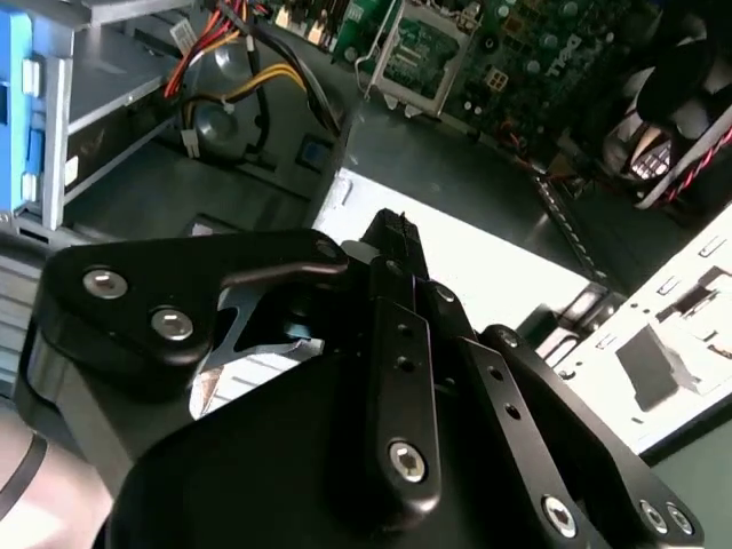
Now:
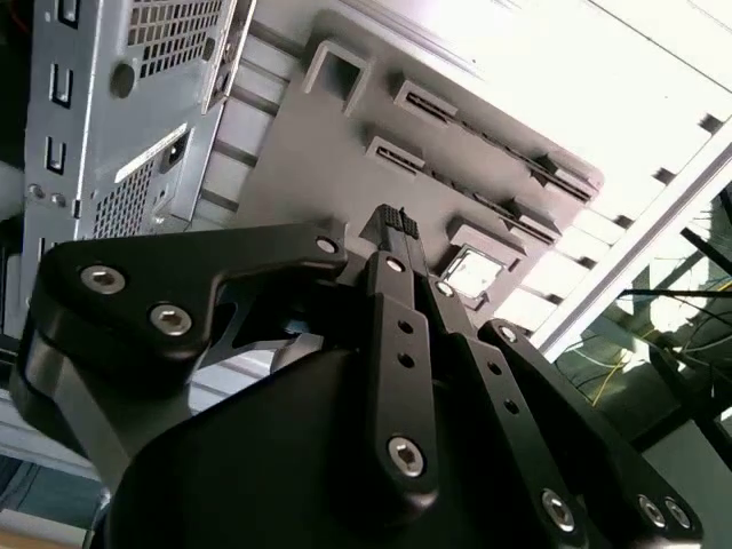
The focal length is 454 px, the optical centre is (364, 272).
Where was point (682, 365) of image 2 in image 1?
out of view
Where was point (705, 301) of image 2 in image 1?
out of view
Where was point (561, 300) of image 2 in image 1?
out of view
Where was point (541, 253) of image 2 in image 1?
out of view
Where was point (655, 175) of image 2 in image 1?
out of view
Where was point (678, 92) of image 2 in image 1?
out of view
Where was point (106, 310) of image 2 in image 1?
on the gripper
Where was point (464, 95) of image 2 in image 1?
out of view
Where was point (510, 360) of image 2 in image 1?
on the gripper
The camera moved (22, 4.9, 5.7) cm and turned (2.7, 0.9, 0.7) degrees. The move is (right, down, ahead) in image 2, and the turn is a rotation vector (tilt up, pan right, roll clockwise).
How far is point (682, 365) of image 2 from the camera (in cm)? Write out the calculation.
Match in image 1: out of view, so can't triangulate
Depth ≈ 143.7 cm
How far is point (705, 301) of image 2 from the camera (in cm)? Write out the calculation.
Match in image 1: out of view, so can't triangulate
Depth ≈ 137.1 cm
